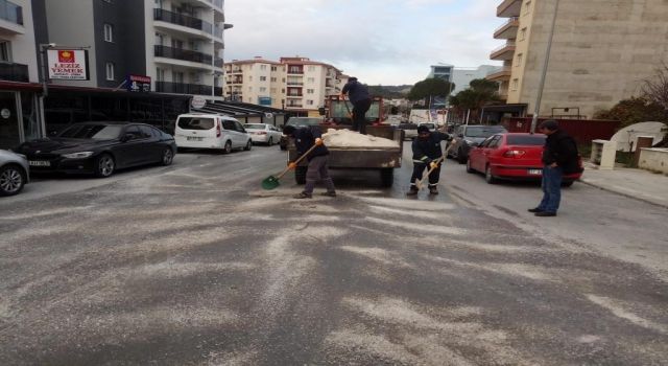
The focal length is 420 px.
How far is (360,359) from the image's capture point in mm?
2854

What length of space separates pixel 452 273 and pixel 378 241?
1274 millimetres

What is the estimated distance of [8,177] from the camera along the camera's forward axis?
7.98 meters

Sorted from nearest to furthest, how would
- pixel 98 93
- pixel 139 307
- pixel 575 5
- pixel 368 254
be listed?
pixel 139 307, pixel 368 254, pixel 98 93, pixel 575 5

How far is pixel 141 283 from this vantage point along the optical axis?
4016 mm

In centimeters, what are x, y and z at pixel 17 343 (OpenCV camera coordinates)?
(-220, 111, 295)

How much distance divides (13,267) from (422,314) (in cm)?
410

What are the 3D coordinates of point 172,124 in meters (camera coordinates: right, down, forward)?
(-8.46, -3.04, 22.28)

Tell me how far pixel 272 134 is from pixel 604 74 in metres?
27.9

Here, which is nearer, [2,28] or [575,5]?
[2,28]

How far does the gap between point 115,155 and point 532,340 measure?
34.7 feet

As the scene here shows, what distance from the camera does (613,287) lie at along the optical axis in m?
4.23

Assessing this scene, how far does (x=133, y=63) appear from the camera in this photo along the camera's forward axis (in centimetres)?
3353

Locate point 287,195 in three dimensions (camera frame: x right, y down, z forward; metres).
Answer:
(-0.93, 0.24, 8.51)

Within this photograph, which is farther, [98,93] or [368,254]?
[98,93]

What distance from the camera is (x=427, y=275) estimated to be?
14.4ft

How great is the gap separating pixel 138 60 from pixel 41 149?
2688 cm

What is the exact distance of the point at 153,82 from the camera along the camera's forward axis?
3484cm

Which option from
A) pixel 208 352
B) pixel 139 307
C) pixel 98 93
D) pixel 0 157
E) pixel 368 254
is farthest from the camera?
pixel 98 93

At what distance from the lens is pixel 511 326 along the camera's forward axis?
11.0 feet

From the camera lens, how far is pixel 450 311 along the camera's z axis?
3.59m

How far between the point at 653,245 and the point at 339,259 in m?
4.47
